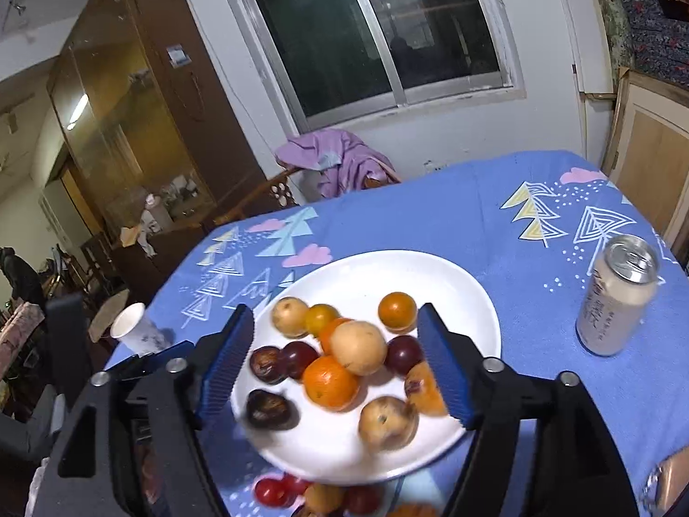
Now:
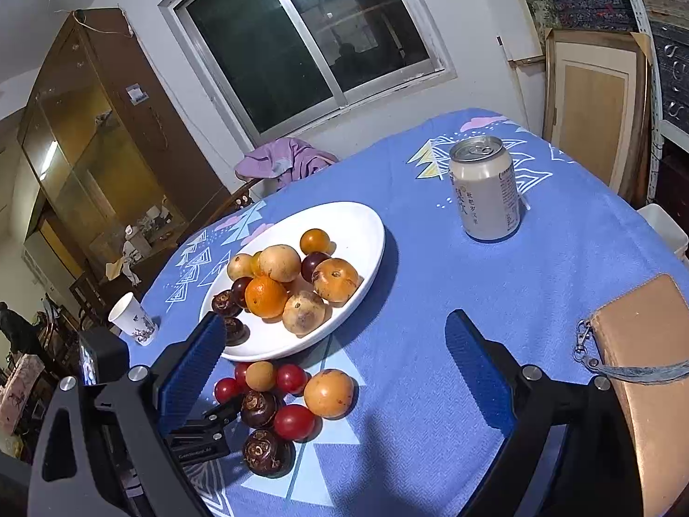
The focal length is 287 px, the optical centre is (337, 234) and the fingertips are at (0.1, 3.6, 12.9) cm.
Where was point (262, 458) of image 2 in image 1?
out of view
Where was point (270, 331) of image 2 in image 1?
[329, 422]
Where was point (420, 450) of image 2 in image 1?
out of view
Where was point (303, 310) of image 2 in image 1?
[390, 429]
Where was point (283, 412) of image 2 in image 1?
out of view
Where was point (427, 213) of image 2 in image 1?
[535, 293]
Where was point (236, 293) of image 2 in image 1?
[288, 365]
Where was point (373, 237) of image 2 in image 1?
[485, 330]
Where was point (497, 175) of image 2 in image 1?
[645, 299]
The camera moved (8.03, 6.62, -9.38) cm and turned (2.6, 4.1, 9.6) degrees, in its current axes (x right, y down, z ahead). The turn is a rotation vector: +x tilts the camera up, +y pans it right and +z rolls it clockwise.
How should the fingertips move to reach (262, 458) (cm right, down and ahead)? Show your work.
Same point in image 1: out of view, so can't triangulate
Depth by eye ≈ 16.2 cm
Right of the camera ≈ -5.6 cm
Down from the camera ≈ 16.8 cm
From the fingertips = (right, down, depth) - fingertips = (-5.6, 16.8, 16.2) - (0.1, 3.6, 12.9) = (-5.7, 13.2, 3.3) cm
Would closing now pinch that exact spot? no
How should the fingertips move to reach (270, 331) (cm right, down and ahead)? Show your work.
Same point in image 1: (329, 422)
Lens distortion: too large to triangulate
Depth by eye ≈ 29.6 cm
Right of the camera ≈ -7.3 cm
Down from the camera ≈ 10.6 cm
From the fingertips = (right, down, depth) - fingertips = (-7.3, 10.6, 29.6) - (0.1, 3.6, 12.9) = (-7.4, 7.0, 16.7) cm
Would closing now pinch that exact spot? no
